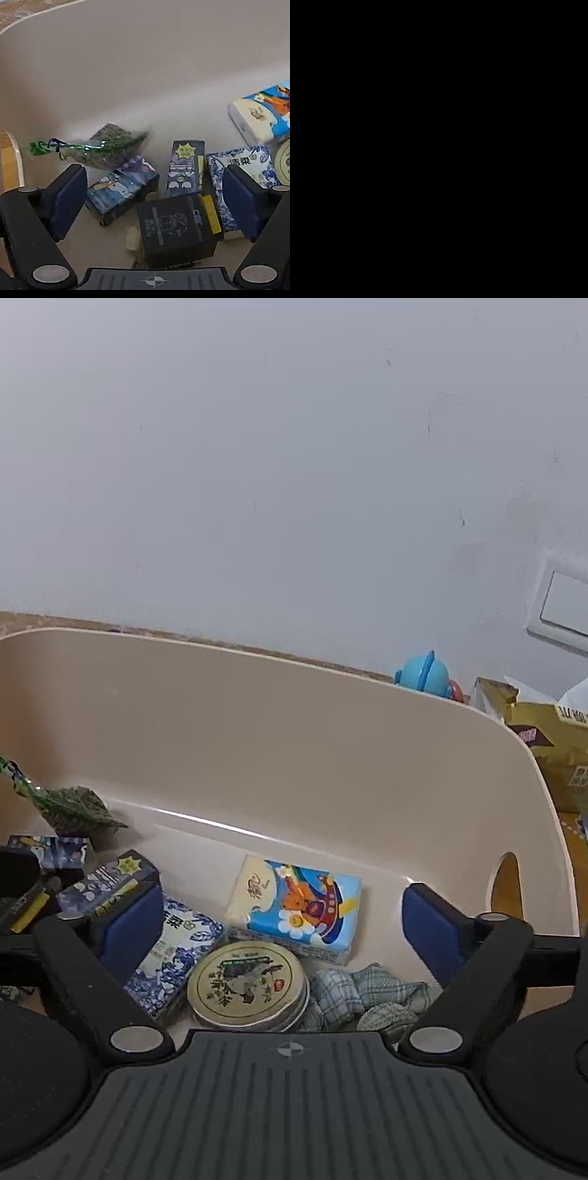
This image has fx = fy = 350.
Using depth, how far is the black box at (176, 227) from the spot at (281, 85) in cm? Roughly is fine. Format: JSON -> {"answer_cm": 17}
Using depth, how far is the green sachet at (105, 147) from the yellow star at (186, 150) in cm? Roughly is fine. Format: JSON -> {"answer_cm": 6}
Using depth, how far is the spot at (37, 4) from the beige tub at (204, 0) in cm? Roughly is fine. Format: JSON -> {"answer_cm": 29}
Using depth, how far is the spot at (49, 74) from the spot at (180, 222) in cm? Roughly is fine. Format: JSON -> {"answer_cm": 14}
